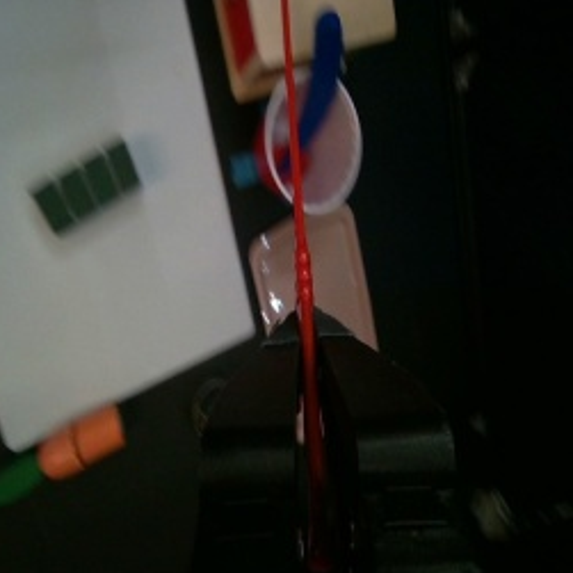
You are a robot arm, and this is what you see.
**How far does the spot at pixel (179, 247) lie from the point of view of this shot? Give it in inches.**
16.2 in

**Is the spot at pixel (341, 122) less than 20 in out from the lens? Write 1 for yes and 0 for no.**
1

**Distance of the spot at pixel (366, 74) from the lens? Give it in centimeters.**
47.9 cm

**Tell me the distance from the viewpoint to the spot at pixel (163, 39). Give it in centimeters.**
38.1 cm

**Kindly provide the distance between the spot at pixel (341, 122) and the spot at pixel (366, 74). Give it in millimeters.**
147 mm

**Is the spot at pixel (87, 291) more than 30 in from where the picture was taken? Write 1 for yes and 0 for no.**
0

